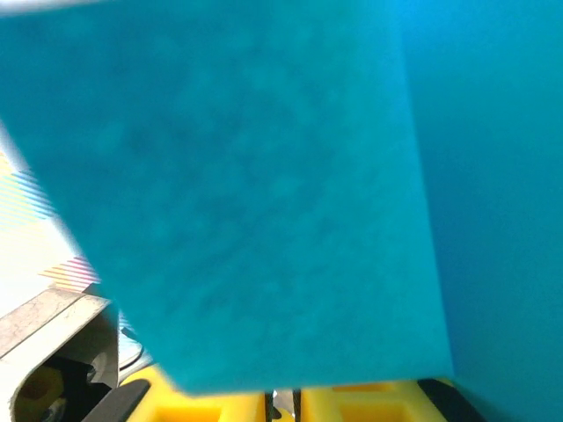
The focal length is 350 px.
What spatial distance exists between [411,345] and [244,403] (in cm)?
2.9

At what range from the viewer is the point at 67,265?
23.97 inches

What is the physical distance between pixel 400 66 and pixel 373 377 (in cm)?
4.6

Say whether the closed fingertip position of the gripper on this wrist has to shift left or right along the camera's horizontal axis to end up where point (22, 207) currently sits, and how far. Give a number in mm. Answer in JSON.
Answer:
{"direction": "left", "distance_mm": 401}

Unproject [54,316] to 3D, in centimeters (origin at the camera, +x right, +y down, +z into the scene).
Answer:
(-6.6, 3.1, 10.2)

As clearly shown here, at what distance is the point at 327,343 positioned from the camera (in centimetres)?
5.2

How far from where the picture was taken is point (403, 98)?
4.0cm

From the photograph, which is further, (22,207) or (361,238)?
(22,207)

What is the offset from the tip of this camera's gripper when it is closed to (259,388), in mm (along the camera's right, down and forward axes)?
(-4, -8, -39)

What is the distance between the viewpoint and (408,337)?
5.2cm

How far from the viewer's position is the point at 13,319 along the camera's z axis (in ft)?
0.316

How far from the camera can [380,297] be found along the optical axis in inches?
1.94

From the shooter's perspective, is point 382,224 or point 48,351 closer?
point 382,224

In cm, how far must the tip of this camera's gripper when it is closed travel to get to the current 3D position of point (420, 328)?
4.9

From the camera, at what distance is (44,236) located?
22.47 inches

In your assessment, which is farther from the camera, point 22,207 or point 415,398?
point 22,207

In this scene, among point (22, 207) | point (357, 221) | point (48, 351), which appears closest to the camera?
point (357, 221)

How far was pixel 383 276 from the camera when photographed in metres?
0.048

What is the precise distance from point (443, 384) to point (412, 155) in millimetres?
43

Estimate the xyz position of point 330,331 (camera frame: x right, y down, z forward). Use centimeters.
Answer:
(0.8, 1.8, 5.1)

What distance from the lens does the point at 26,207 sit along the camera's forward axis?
54.1cm

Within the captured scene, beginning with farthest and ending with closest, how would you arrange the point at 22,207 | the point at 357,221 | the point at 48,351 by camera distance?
the point at 22,207 > the point at 48,351 > the point at 357,221

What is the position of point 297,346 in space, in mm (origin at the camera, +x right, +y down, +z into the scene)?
(3, 20, 51)

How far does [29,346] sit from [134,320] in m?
0.065

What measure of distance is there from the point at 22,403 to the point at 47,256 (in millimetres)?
596

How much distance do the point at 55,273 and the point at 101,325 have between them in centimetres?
59.6
